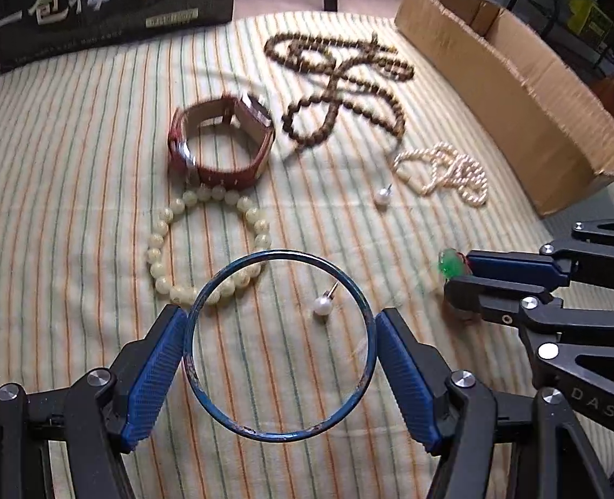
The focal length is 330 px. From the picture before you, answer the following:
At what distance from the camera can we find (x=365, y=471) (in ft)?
0.408

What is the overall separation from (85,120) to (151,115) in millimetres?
48

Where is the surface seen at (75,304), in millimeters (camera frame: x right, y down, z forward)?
(-107, 28, 127)

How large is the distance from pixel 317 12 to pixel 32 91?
289 millimetres

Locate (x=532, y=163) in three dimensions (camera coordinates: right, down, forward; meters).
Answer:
(0.170, -0.059, 0.201)

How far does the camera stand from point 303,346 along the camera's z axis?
5.67 inches

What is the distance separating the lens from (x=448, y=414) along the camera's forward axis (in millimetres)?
69

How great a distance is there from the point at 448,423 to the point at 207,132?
0.186m

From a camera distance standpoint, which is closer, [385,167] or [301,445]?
[301,445]

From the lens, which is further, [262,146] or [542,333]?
[262,146]

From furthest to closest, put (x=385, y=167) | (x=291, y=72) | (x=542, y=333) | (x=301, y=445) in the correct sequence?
1. (x=291, y=72)
2. (x=385, y=167)
3. (x=301, y=445)
4. (x=542, y=333)

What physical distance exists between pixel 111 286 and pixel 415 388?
0.437ft

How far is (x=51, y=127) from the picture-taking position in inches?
6.38

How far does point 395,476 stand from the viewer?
0.410 ft

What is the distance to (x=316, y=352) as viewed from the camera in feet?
0.472

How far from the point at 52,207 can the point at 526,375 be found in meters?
0.287

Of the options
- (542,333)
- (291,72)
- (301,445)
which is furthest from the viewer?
(291,72)

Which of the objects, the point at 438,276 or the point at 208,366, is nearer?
the point at 208,366

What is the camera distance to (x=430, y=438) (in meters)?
0.065

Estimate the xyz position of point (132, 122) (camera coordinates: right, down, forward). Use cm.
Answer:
(-10.8, -7.8, 17.6)

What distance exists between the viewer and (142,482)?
10.4cm

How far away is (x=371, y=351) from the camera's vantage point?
0.115m

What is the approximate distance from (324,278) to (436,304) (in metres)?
0.062
